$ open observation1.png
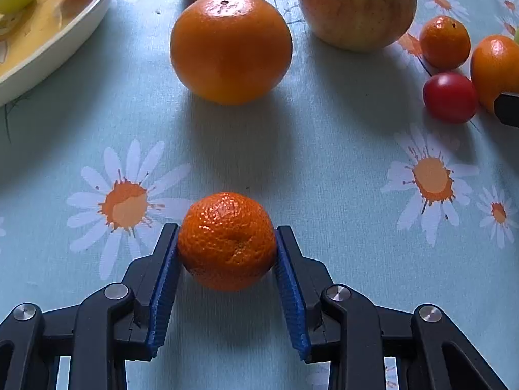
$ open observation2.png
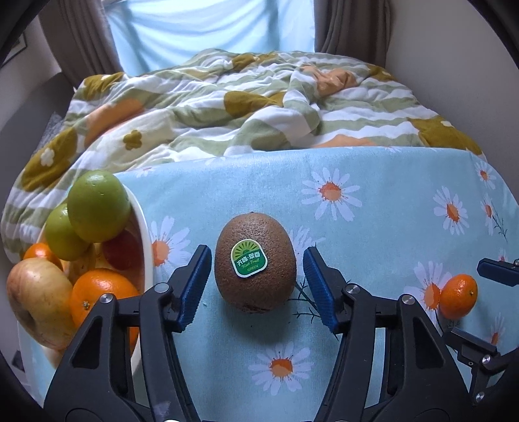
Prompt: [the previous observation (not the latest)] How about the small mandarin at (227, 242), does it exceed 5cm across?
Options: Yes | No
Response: No

